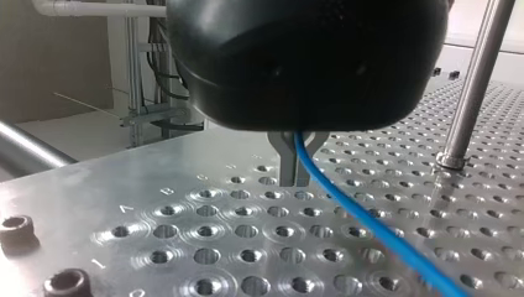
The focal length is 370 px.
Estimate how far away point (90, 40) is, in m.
2.267
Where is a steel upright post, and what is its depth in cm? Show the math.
Pixel: (473, 87)
Endpoints: (465, 79), (487, 86)
Apparent size = √((487 - 465)² + (86 - 79)²) = 23 px
True size ≈ 1.2 cm
Depth = focal length × true size / apparent size = 370 × 1.2 / 23 = 19.3 cm
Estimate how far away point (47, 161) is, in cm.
22.9
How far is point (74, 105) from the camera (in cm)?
230.1
